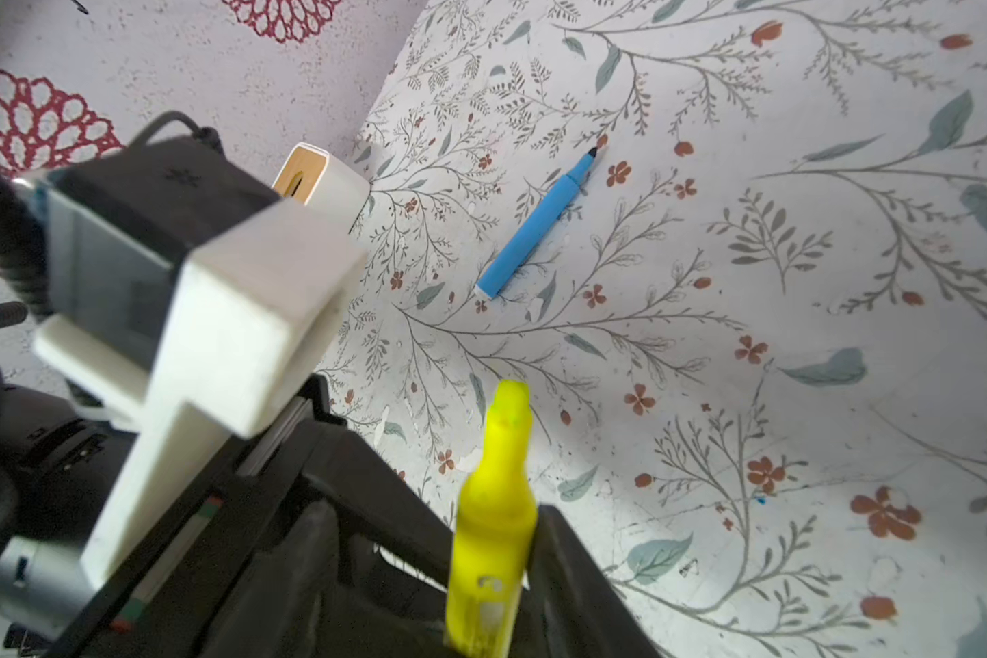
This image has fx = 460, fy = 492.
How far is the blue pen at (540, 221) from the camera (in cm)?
29.8
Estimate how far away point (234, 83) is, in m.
0.580
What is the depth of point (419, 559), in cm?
11.8
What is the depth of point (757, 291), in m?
0.218
